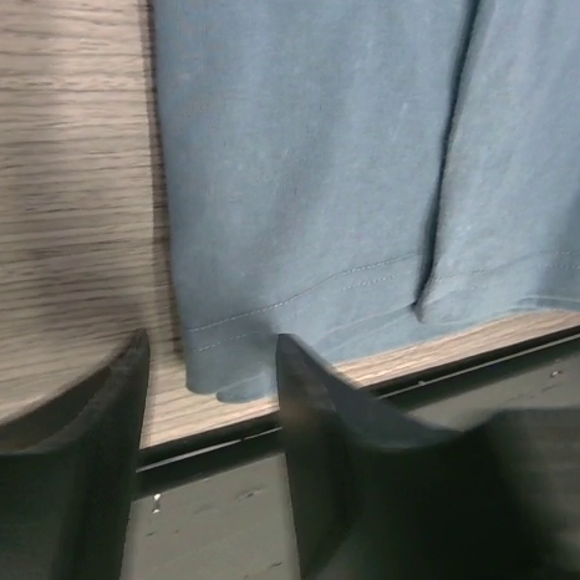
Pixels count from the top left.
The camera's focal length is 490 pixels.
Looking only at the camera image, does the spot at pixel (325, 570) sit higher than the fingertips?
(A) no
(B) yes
A
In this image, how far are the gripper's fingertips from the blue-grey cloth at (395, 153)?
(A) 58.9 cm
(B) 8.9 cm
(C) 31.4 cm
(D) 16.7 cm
B
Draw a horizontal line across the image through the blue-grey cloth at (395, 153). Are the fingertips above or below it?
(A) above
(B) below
B
